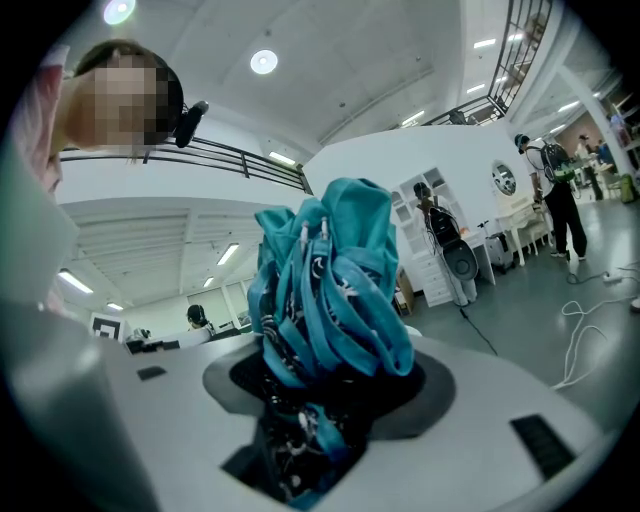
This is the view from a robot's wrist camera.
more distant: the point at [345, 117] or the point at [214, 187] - The point at [345, 117]
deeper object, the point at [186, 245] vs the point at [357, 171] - The point at [357, 171]
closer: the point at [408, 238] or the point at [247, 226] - The point at [408, 238]
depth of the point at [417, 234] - 7 ft
